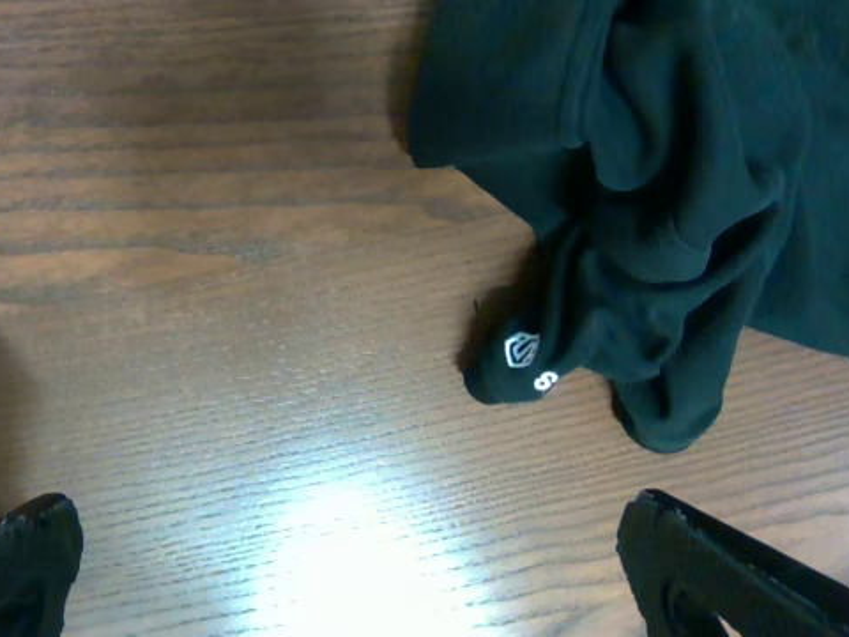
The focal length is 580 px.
1. What's the left-right separation from the fingertips to the black garment near (696, 156) in millimeters?
right 109 mm
2. fingertips to the black garment near (696, 156), forward component along the approach axis only in millimeters?
approx. 114 mm
3. Which vertical adjustment, up or down in the camera picture, aims the jaws straight at the black garment near (696, 156)?
up
